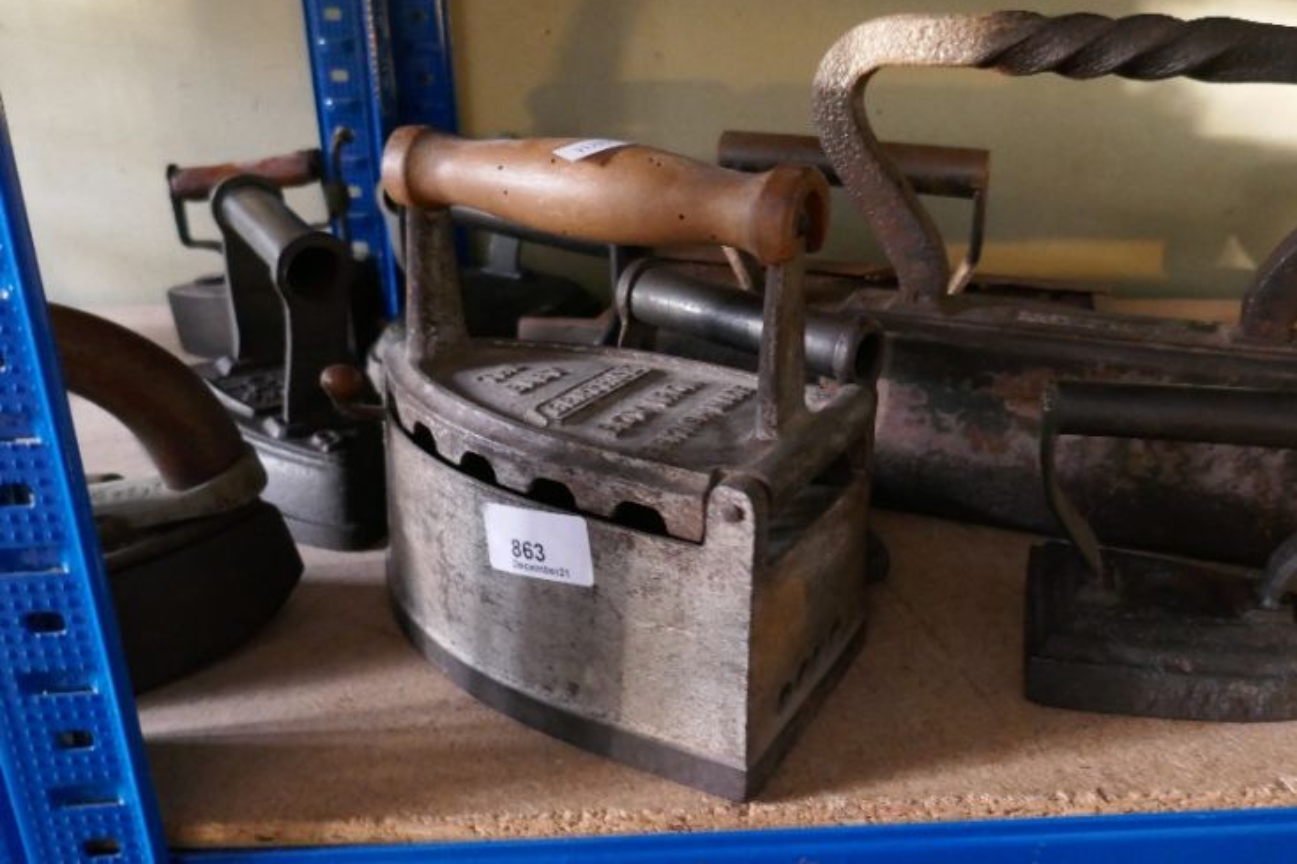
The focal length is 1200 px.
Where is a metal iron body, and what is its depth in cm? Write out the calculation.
Pixel: (633, 485)
Endpoints: (416, 129), (771, 765)
Span in the image = √((771 - 416)² + (765 - 129)²) = 728 px
Actual span ≈ 21.2 cm
Distance = focal length · actual span / span in the image = 1200 · 21.2 / 728 = 34.9 cm
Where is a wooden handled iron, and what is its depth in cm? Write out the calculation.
Pixel: (612, 191)
Endpoints: (382, 163), (827, 219)
Span in the image = √((827 - 382)² + (219 - 163)²) = 449 px
Actual span ≈ 12.5 cm
Distance = focal length · actual span / span in the image = 1200 · 12.5 / 449 = 33.4 cm
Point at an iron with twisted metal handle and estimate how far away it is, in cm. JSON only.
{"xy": [1142, 59], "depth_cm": 41.1}
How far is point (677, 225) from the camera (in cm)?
32.8
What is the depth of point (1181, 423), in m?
0.388
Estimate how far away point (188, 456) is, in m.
0.386
